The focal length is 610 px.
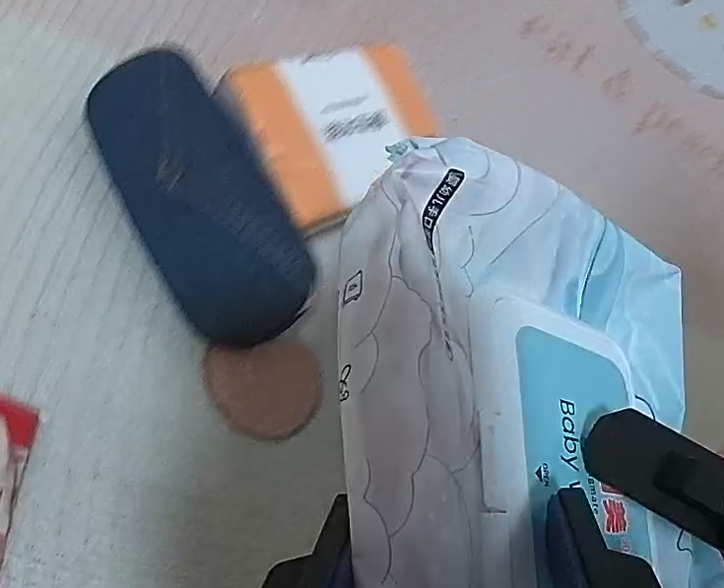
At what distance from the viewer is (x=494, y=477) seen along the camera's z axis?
0.359ft

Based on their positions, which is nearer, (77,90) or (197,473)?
(197,473)

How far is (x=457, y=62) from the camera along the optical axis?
34.9cm

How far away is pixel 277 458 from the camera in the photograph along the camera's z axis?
0.790 feet

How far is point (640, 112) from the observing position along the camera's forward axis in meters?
0.382

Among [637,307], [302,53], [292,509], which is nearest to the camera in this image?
[637,307]

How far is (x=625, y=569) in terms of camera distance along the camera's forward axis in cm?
8.4

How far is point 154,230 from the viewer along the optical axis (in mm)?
244

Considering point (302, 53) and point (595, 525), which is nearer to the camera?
point (595, 525)

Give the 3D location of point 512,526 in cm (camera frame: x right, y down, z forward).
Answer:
(2.8, 4.5, 10.7)

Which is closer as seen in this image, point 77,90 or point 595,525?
point 595,525

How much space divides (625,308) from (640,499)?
65 millimetres

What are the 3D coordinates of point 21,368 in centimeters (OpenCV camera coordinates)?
(-13.2, 2.5, 20.5)

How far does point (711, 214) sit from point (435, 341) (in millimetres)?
425

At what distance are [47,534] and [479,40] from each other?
33.8 cm

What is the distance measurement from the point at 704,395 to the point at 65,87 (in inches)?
19.97

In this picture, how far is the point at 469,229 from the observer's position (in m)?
0.135

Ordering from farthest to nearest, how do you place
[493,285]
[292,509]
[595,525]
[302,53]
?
1. [302,53]
2. [292,509]
3. [493,285]
4. [595,525]

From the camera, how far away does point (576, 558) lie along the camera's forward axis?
90 mm

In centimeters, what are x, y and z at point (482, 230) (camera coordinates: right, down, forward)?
(2.7, -1.5, 13.7)

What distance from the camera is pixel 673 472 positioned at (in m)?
0.115

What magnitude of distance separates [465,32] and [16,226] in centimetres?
26.7
